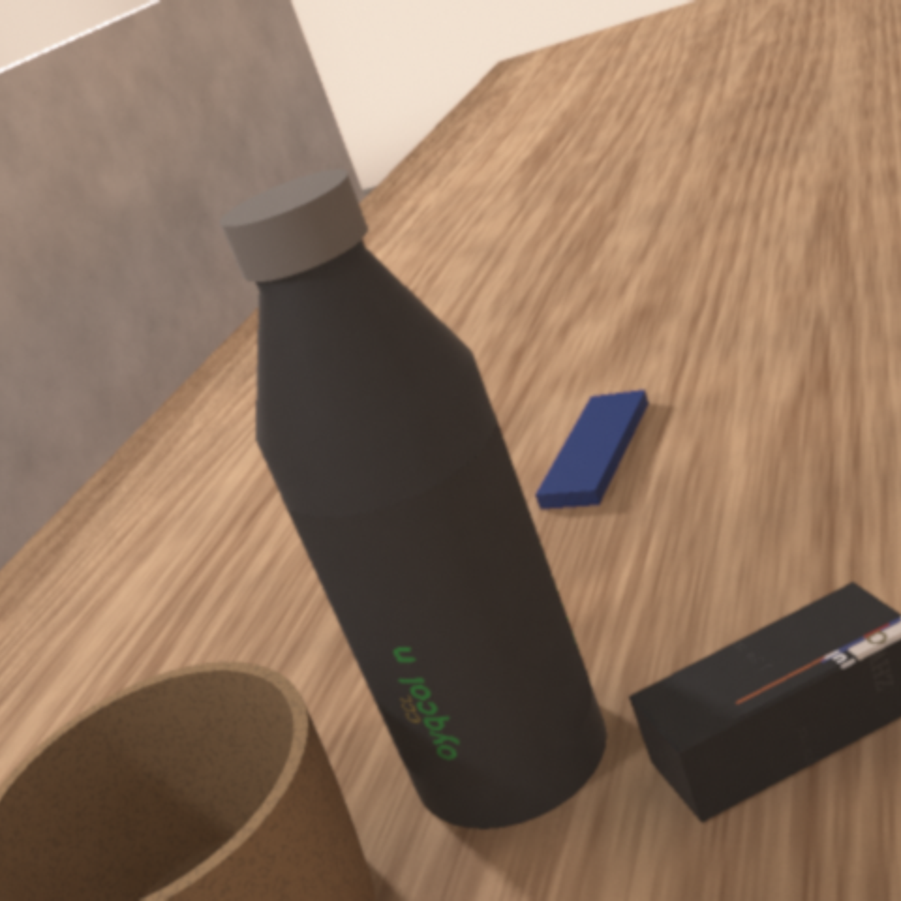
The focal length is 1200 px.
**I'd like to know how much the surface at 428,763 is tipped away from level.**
roughly 90 degrees

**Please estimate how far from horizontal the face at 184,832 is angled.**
roughly 84 degrees

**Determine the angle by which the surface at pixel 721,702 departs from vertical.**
roughly 90 degrees

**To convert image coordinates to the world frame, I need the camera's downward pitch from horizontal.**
roughly 25 degrees

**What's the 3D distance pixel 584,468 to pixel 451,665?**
roughly 17.2 cm

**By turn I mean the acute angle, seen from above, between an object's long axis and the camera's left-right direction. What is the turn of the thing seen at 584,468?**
roughly 67 degrees

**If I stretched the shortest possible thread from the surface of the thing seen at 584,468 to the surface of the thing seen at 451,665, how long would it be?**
roughly 9.5 cm

